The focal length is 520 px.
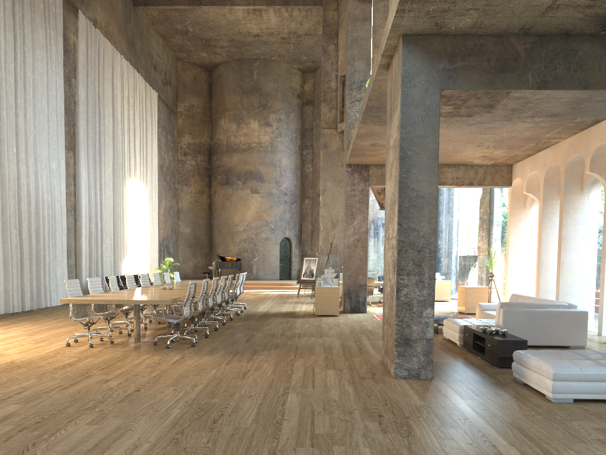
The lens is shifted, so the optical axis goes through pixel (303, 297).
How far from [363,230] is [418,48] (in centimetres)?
785

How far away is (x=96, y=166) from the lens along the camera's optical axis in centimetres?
1662

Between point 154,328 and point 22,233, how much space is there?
493 cm

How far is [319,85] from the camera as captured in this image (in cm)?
2754

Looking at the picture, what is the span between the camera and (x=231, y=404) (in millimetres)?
4874

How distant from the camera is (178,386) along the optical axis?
5539mm

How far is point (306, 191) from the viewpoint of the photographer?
94.2 ft

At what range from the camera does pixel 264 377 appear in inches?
236

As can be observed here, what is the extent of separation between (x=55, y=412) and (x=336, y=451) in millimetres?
2552

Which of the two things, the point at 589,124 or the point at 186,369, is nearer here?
the point at 186,369

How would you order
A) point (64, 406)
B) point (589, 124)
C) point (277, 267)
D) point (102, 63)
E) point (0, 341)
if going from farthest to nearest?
point (277, 267) > point (102, 63) > point (589, 124) > point (0, 341) > point (64, 406)

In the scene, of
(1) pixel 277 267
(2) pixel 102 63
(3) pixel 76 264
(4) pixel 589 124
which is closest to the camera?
(4) pixel 589 124

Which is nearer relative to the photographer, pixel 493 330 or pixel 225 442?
pixel 225 442

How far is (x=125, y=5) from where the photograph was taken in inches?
766

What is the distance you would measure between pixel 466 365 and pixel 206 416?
3.78m

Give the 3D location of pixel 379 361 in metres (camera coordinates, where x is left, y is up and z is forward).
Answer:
(-1.04, -0.86, 7.04)

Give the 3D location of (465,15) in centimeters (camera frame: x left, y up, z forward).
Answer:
(-165, 287, 529)

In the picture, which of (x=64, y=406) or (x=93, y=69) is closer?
(x=64, y=406)

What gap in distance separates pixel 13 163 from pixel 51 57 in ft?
11.9

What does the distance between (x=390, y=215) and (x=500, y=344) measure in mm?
2167

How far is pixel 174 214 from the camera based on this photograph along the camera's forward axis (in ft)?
87.4

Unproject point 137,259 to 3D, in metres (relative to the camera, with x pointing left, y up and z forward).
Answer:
(6.51, 1.50, 20.48)

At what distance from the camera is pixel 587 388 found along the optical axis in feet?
16.4
